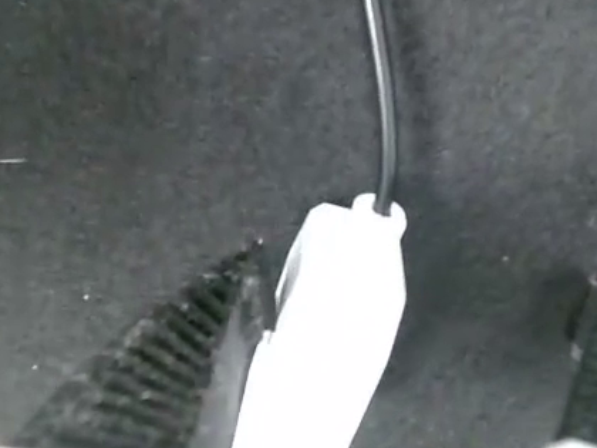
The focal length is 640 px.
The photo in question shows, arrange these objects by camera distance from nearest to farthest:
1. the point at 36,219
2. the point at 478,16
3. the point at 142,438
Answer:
the point at 142,438
the point at 478,16
the point at 36,219

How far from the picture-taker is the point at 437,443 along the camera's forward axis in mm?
153

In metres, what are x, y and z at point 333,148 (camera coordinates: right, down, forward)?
(0.007, -0.014, 0.120)

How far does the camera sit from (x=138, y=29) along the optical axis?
0.112m

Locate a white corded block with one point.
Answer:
[329,340]

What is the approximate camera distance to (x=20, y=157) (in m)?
0.125

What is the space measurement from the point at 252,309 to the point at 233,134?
0.106ft

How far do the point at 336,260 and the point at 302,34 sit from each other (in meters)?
0.040

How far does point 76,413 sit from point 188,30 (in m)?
0.064

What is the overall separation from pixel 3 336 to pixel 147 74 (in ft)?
0.228

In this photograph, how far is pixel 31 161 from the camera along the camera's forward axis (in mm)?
125

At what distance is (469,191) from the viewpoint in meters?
0.122

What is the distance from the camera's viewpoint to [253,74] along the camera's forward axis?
11.4cm

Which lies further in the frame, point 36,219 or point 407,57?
point 36,219

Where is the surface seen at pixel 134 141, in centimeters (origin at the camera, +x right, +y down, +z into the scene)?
(-3.1, -1.6, 12.2)

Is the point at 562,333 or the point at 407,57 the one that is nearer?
the point at 407,57

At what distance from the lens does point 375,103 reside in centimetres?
11.5

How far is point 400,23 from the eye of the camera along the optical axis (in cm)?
10.8
